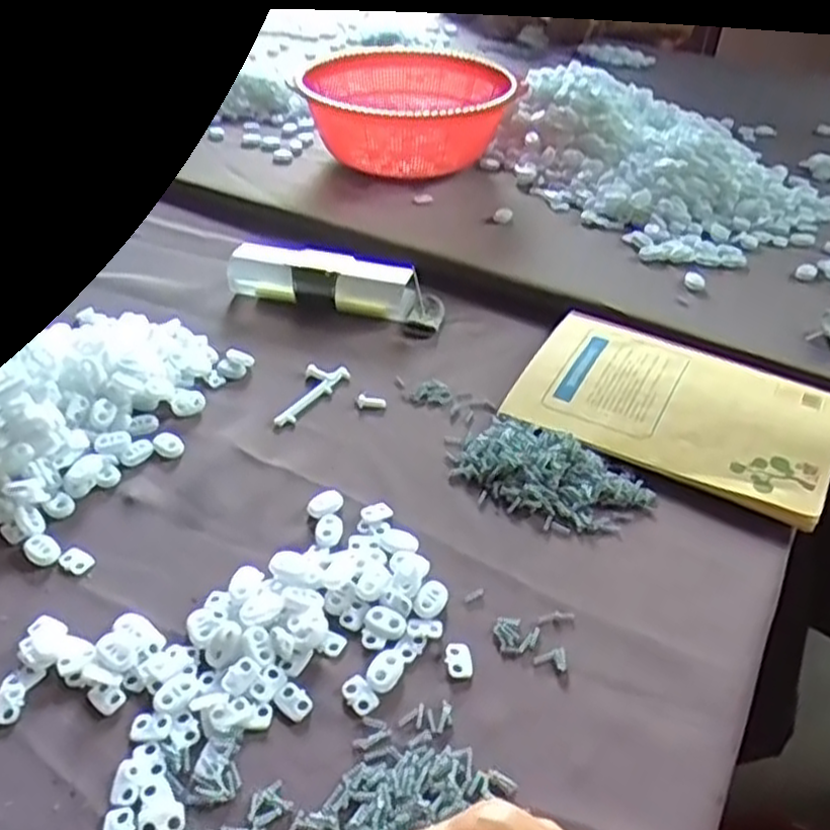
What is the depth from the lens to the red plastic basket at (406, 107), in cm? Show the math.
Edge pixels: (293, 87), (517, 87)
Physical size across the line of sight ≈ 25.2 cm
Size in the image = 517 - 293 = 224 px
Focal length ≈ 780 px
Distance from the camera = focal length · physical size / size in the image = 780 · 25.2 / 224 = 87.8 cm
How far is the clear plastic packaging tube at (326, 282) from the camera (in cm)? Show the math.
Edge pixels: (229, 258), (444, 308)
Physical size across the line of sight ≈ 18.2 cm
Size in the image = √((444 - 229)² + (308 - 258)²) = 221 px
Distance from the camera = focal length · physical size / size in the image = 780 · 18.2 / 221 = 64.2 cm
